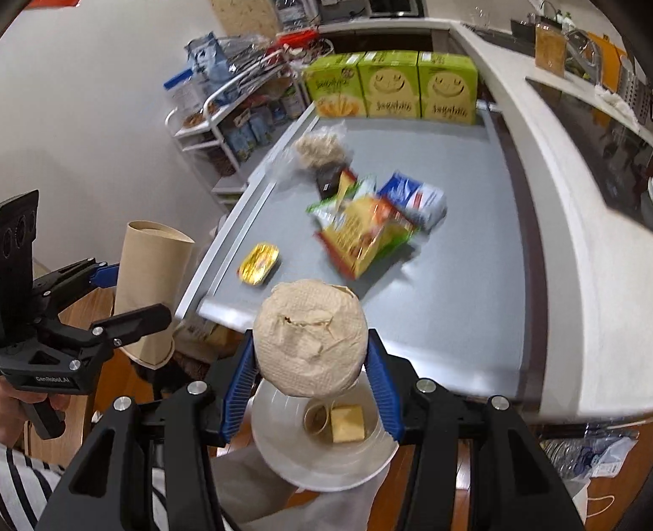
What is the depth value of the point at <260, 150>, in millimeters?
about 877 millimeters
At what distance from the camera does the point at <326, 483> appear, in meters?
about 0.337 meters
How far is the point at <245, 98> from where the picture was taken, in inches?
about 25.4 inches
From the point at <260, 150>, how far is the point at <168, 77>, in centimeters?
about 44.6 centimeters
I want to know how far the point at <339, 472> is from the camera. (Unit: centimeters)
about 38.2 centimeters
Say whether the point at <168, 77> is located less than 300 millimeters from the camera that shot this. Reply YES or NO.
NO
